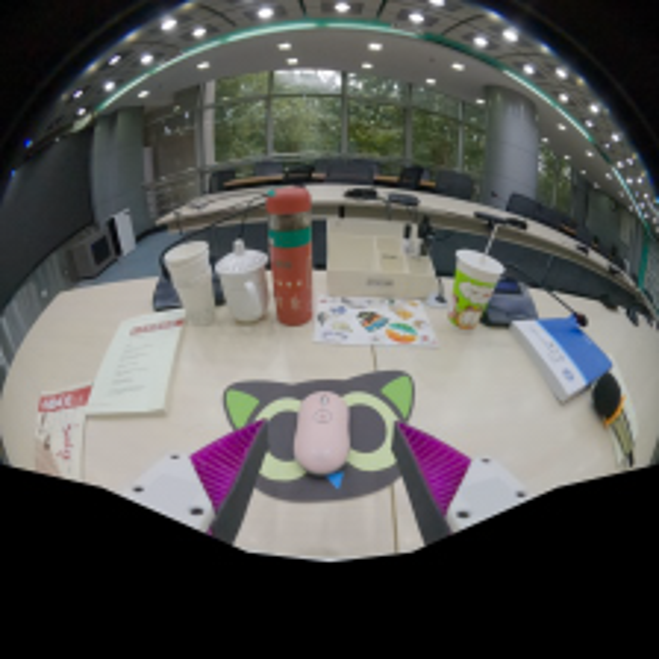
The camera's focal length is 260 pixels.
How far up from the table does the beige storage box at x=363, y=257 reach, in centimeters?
10.8 centimetres.
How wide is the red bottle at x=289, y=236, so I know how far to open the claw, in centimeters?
5.7 centimetres.
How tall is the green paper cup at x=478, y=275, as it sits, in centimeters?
13.3 centimetres.
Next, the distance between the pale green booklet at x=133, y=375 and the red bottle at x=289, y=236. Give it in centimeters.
32.9 centimetres.
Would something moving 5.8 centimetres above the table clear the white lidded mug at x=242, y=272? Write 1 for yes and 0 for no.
0
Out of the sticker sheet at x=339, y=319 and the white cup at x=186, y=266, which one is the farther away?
The sticker sheet.
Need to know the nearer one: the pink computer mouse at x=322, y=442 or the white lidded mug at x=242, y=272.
The pink computer mouse.
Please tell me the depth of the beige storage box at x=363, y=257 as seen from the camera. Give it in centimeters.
51.5 centimetres.
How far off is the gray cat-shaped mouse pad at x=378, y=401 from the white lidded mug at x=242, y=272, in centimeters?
26.9 centimetres.
